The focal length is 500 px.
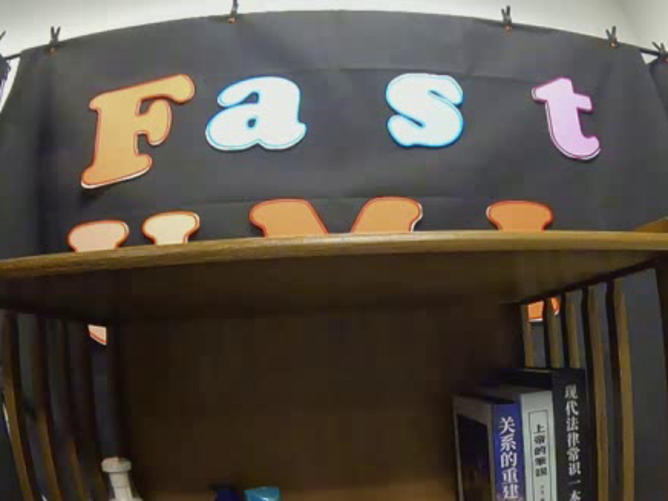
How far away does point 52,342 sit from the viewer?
1.613 feet

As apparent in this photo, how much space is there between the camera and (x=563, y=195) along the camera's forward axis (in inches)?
48.44

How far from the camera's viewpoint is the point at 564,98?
4.407 ft

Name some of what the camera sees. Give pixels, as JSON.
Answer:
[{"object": "shelf board", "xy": [311, 267]}]

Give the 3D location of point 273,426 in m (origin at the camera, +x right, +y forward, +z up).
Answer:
(-0.087, 0.621, -0.259)

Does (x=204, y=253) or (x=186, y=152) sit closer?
(x=204, y=253)

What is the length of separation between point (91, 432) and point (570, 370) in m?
0.55

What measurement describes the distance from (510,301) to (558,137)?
0.89 metres

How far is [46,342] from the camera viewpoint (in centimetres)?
47.7

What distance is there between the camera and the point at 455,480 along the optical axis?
59.7 centimetres

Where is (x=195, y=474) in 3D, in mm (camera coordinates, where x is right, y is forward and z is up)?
(-203, 599, -331)

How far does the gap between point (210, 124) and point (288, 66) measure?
0.29 metres

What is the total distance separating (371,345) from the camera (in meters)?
0.65

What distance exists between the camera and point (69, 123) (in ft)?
4.01

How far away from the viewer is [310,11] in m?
1.40

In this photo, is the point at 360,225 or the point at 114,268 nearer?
the point at 114,268

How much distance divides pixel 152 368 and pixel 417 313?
1.232 feet

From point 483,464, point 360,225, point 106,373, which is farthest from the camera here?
point 360,225
